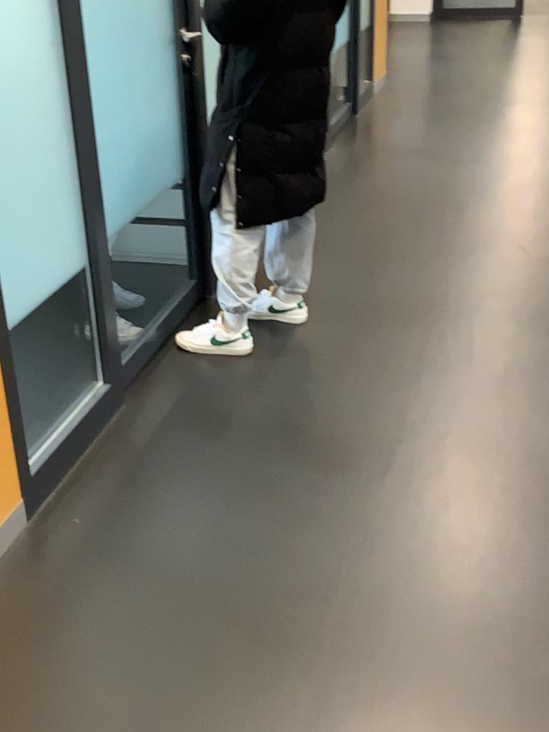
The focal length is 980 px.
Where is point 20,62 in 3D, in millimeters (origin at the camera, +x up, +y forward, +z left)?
(765, 2416, 642)

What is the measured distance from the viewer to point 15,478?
8.25 feet

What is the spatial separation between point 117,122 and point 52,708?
2.37 m

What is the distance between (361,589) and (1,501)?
3.00ft

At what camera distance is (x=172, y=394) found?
3.16m

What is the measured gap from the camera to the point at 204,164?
338 cm

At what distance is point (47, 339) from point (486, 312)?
5.28 feet

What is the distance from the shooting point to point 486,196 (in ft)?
15.9

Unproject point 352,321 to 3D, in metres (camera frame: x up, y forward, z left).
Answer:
(0.17, 3.62, -0.29)

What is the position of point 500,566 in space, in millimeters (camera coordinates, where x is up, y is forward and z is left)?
(-468, 2350, -529)

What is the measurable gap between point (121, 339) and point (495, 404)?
1.26 meters

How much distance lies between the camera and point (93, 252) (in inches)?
110

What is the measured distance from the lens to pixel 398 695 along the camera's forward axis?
78.6 inches

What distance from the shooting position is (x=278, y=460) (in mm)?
2798

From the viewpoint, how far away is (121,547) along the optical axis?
8.04ft

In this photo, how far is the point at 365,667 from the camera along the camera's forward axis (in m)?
2.06
